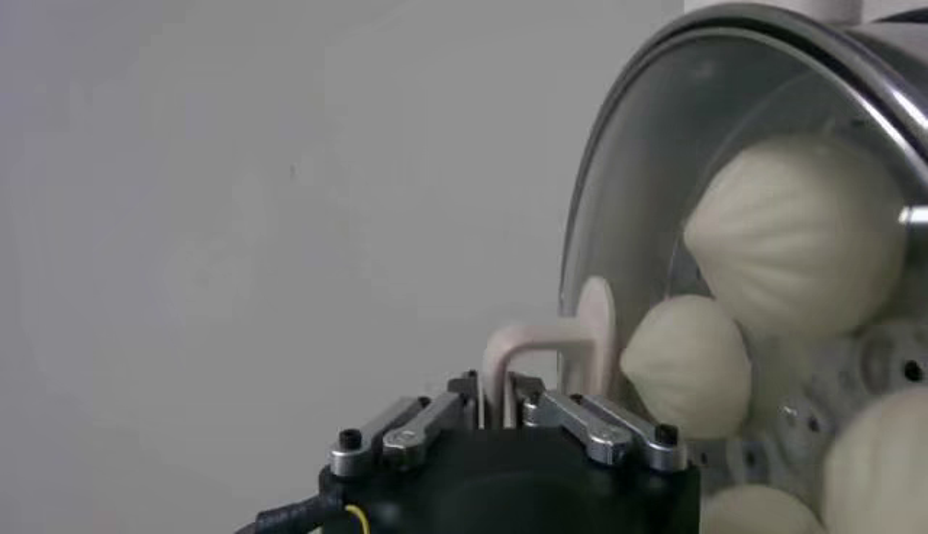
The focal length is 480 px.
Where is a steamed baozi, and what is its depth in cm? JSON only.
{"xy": [685, 364], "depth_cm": 23.5}
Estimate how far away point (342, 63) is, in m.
0.459
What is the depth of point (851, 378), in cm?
17.9
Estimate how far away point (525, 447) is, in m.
0.163
